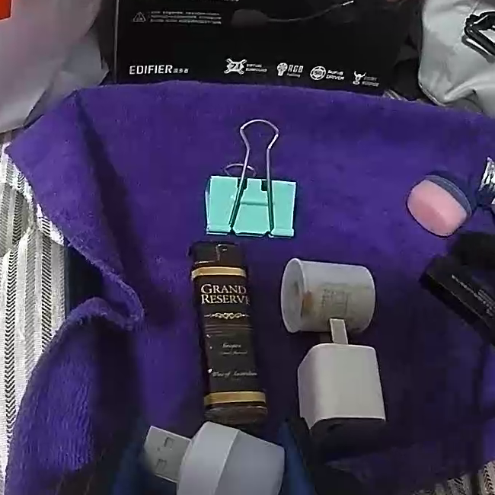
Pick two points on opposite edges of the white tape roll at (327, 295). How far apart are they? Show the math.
True size ~ 3.9 cm
Opposite edges: (280, 295), (375, 298)
Apparent size = sqrt((375 - 280)**2 + (298 - 295)**2) = 95 px
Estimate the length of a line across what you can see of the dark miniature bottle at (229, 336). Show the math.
True size ~ 2.0 cm
Opposite edges: (200, 340), (253, 334)
Apparent size = sqrt((253 - 200)**2 + (340 - 334)**2) = 53 px
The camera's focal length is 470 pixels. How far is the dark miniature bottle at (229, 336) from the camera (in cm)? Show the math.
Depth = focal length * true size / apparent size = 470 * 2.0 / 53 = 17.7 cm
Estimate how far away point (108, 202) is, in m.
0.20
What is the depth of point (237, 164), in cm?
24.3
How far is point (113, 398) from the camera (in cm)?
14.3
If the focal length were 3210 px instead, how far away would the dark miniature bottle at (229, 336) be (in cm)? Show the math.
Depth = focal length * true size / apparent size = 3210 * 2.0 / 53 = 121.1 cm
